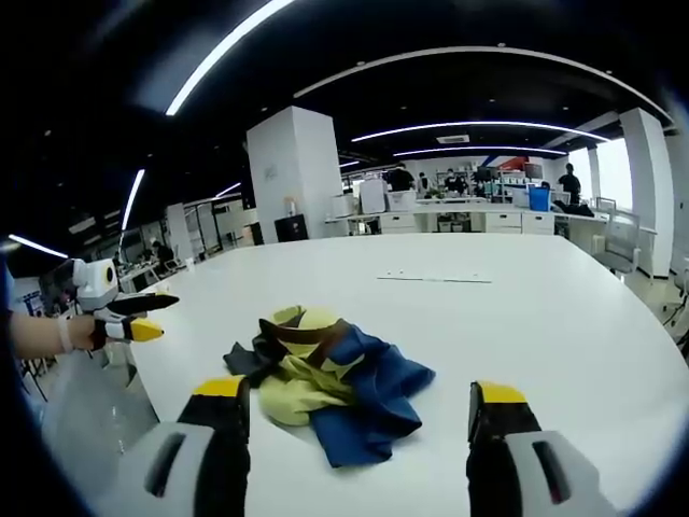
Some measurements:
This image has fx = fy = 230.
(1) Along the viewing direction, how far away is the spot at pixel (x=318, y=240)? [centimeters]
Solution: 135.1cm
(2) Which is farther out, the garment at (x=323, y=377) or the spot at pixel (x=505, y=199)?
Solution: The spot at pixel (x=505, y=199)
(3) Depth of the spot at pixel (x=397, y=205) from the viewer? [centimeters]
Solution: 234.6cm
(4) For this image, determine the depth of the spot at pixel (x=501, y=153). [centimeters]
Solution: 488.8cm
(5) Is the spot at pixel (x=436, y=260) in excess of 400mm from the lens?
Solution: Yes
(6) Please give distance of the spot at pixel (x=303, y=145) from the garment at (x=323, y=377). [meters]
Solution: 3.021m
